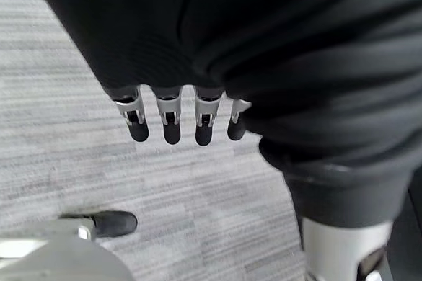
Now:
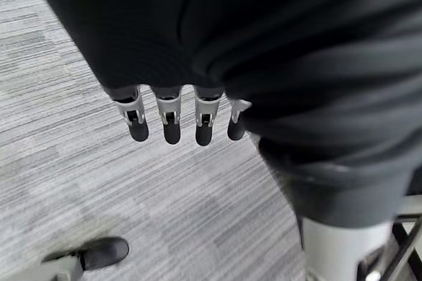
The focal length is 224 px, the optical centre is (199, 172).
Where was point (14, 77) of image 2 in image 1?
hidden
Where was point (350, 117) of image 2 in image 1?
on the gripper
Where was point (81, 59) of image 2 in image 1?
hidden
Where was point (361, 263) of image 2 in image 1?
on the gripper
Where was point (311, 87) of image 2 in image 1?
on the gripper
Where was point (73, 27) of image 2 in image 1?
on the gripper
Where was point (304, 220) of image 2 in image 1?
on the gripper
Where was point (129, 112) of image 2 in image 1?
on the gripper
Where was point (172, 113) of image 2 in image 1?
on the gripper
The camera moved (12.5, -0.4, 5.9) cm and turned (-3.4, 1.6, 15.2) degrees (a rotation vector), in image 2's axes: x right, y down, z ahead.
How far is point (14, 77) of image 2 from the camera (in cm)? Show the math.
In image 1: hidden, so can't triangulate
Depth by eye: about 57.0 cm
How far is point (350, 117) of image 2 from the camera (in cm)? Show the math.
In image 1: it moves with the camera, so can't triangulate
Depth by eye: about 4.7 cm
